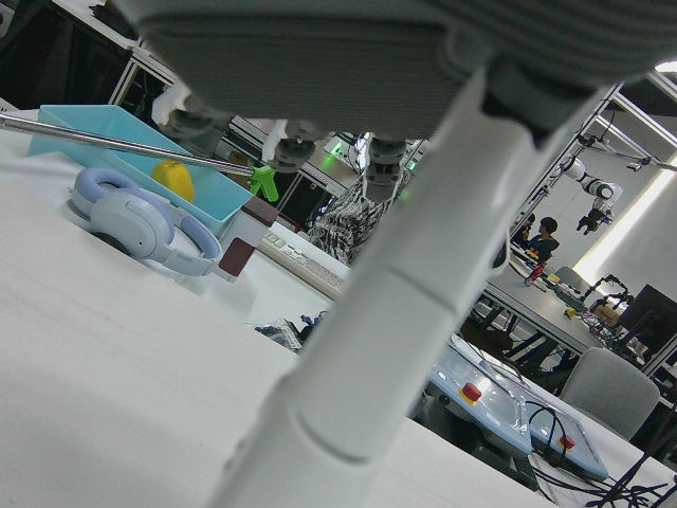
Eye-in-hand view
In this image, the depth of pixel (x=454, y=490) is roughly five hundred sixty-five millimetres.
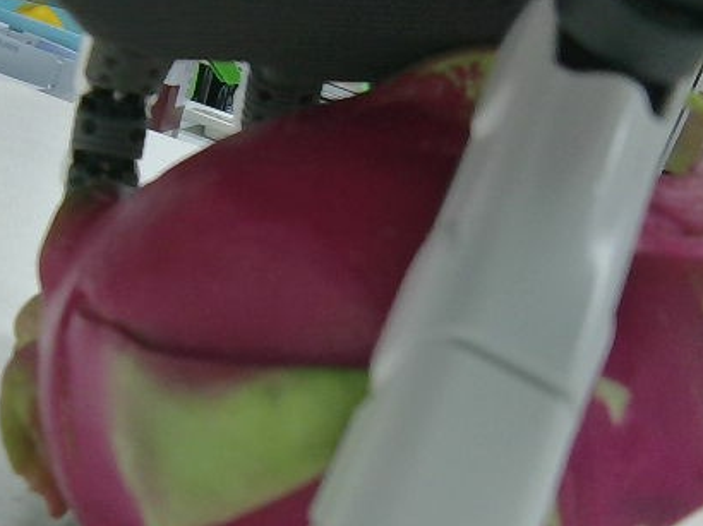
In this image, the depth of pixel (x=398, y=268) is roughly ninety-two millimetres.
